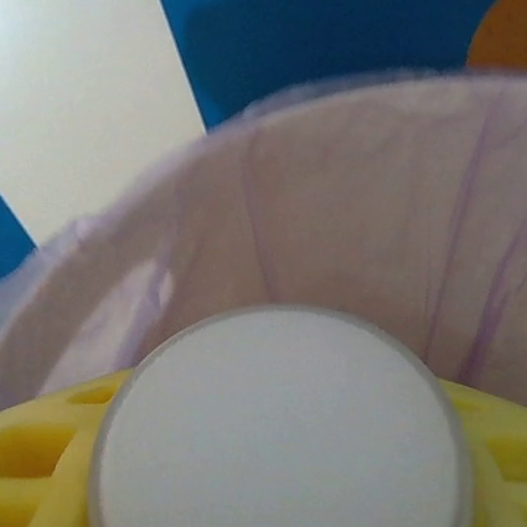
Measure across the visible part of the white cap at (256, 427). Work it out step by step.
True size ≈ 3.9 cm
Endpoints: (102, 427), (460, 427)
Size in the image = 460 − 102 = 358 px
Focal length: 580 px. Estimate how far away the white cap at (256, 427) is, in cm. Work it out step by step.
Depth = focal length × true size ÷ size in the image = 580 × 3.9 ÷ 358 = 6.3 cm
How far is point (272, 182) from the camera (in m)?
0.23
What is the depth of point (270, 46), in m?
0.29
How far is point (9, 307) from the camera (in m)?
0.17
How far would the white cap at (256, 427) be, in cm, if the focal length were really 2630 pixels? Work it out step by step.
Depth = focal length × true size ÷ size in the image = 2630 × 3.9 ÷ 358 = 28.7 cm
